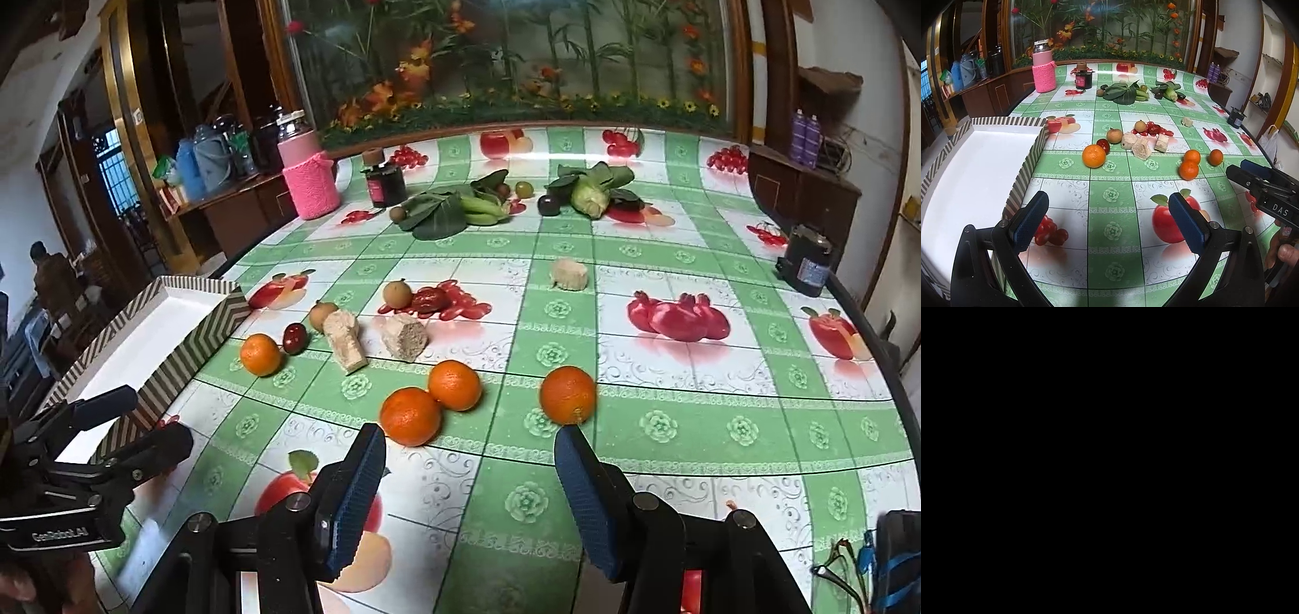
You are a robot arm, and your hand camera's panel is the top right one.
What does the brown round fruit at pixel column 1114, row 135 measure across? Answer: Best guess: 28 mm.
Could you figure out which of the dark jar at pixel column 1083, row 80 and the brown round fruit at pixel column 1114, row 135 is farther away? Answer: It's the dark jar.
